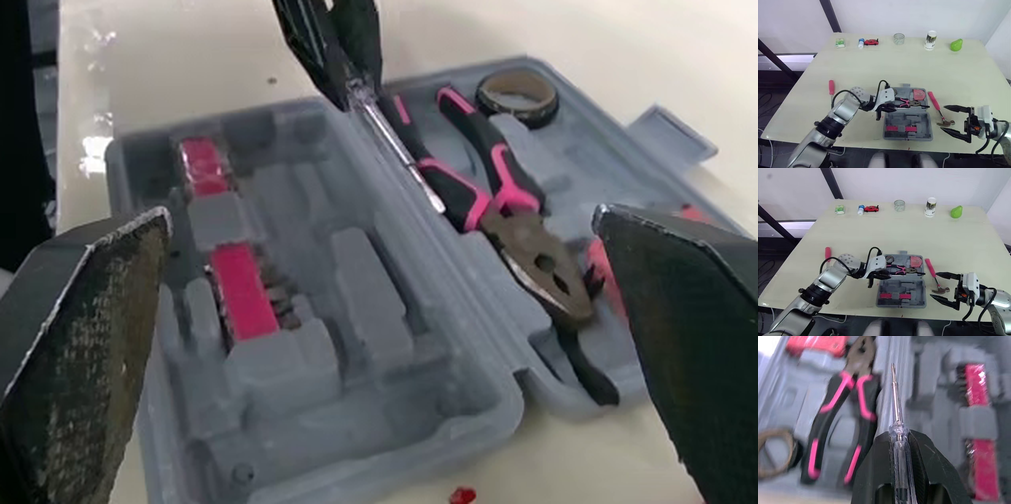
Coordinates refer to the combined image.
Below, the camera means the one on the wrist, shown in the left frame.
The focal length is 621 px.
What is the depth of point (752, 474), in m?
0.07
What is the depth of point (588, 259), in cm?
25.2
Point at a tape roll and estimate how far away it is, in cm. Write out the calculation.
Location: (516, 95)
Edges: (483, 81), (556, 107)
Size in the image = √((556 − 483)² + (107 − 81)²) = 77 px
Physical size ≈ 4.1 cm
Depth = focal length × physical size / size in the image = 621 × 4.1 / 77 = 33.1 cm
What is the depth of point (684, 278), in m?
0.08
